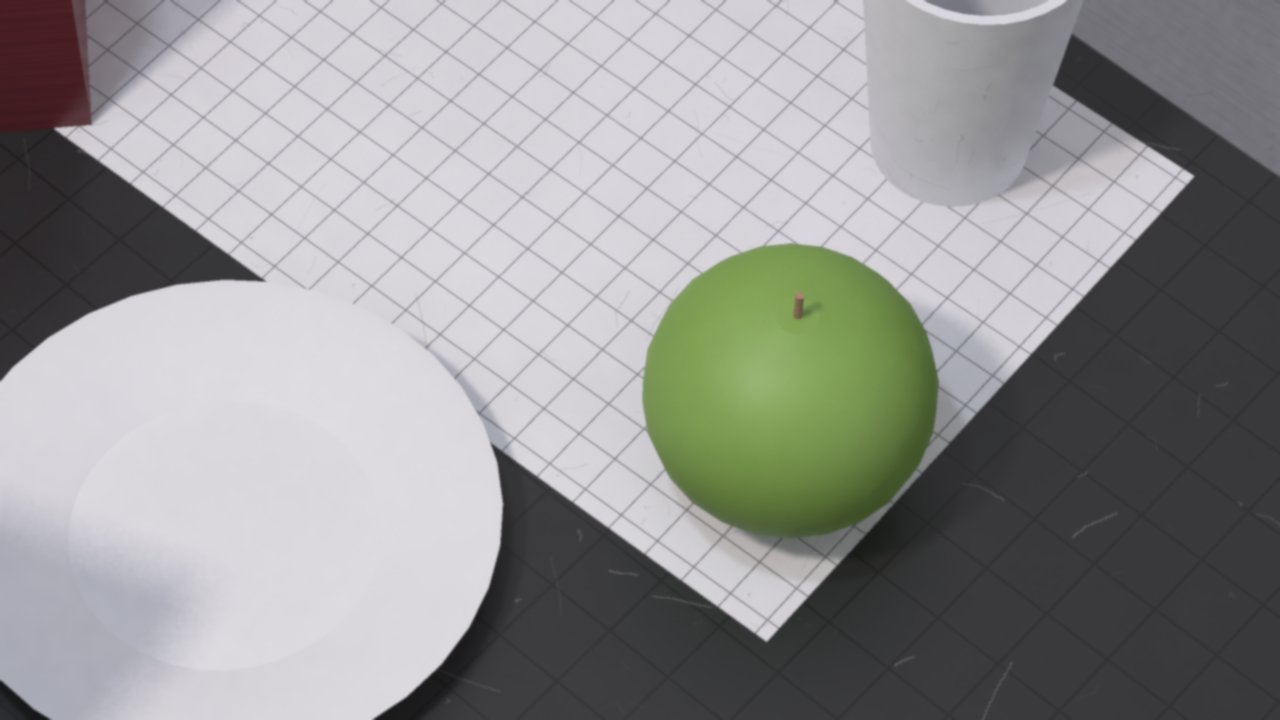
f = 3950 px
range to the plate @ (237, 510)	113.2 cm
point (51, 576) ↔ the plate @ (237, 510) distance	5.6 cm
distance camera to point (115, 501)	113.3 cm
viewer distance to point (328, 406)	114.9 cm
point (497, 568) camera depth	112.9 cm
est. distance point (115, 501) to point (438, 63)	18.4 cm
